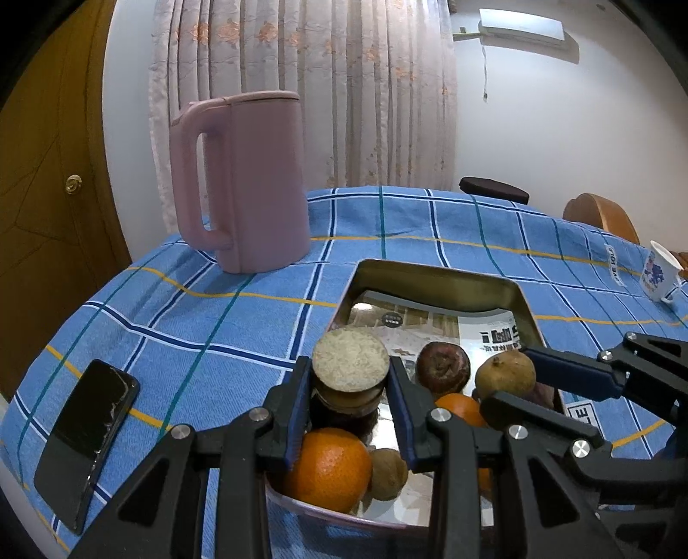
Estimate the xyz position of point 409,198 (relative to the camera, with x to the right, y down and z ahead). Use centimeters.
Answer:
(9.8, -15.3, 38.5)

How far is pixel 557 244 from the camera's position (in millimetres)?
336

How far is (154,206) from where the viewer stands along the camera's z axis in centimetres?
66.7

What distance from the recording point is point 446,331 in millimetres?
219

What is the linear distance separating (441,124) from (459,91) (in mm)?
584

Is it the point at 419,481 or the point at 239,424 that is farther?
the point at 419,481

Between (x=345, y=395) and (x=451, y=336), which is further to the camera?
(x=451, y=336)

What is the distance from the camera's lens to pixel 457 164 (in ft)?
7.274

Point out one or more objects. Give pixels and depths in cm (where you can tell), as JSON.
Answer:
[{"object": "metal tray", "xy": [434, 275], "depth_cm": 22.6}, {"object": "small brown round fruit", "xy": [505, 376], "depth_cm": 9.2}, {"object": "wooden chair", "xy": [602, 217]}, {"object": "dark stool", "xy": [495, 189], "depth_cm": 169.6}, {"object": "white patterned cup", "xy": [660, 275]}, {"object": "black phone", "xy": [86, 434]}]

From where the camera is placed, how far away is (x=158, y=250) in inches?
11.97

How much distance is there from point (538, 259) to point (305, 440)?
407 mm

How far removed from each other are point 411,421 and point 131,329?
0.271 m

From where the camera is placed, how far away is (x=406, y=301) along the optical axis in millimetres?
247

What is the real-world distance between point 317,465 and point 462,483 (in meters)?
0.063

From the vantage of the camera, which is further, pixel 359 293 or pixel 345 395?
pixel 359 293

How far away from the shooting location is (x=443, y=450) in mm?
64

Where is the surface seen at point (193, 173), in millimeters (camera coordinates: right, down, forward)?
(-143, -115, 197)

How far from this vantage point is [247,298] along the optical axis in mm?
260
